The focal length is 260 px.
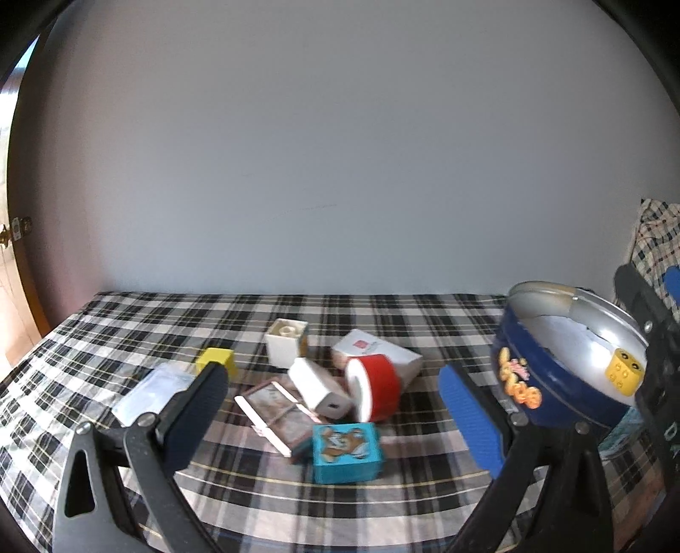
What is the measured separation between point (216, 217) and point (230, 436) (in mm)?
312

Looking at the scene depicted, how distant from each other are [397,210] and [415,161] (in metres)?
0.078

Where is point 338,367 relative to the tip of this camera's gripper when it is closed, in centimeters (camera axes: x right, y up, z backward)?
(0.6, -4.0, -11.8)

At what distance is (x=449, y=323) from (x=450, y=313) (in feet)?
0.097

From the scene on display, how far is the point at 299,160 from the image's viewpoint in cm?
32.9

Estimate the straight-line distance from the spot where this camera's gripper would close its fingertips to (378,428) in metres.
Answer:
0.098

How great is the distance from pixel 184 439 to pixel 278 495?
0.108m

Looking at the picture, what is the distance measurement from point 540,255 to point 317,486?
1.666ft

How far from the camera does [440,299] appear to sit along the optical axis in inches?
15.17

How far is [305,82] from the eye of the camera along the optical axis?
0.277m

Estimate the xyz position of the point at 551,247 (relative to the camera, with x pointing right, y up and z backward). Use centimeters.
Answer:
(42.3, 8.4, -36.6)

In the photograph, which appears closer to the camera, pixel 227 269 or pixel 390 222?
pixel 390 222

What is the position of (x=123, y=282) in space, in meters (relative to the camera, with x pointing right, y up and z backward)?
(-0.426, 0.017, -0.403)

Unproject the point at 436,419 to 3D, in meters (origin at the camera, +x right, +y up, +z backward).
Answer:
(0.087, -0.107, -0.187)

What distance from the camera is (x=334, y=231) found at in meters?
0.369

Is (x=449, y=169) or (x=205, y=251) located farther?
(x=205, y=251)

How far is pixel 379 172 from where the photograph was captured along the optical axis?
333mm

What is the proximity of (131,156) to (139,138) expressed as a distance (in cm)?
3.6

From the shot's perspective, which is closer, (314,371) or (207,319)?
(314,371)

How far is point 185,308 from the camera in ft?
1.174

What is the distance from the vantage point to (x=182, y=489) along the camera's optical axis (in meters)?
0.118

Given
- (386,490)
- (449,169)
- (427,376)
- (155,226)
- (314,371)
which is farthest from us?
(155,226)

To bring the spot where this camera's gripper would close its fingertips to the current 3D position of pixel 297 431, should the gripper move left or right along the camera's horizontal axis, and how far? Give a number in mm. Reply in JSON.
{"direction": "left", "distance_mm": 24}

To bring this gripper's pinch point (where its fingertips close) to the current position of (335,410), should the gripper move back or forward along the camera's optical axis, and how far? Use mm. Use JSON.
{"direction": "forward", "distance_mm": 55}

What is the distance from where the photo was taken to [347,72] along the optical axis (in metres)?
0.269

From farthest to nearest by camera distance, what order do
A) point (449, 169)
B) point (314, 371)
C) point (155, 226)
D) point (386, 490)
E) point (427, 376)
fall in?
point (155, 226) > point (449, 169) > point (427, 376) > point (314, 371) > point (386, 490)

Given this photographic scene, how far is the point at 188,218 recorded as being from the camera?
0.361 m
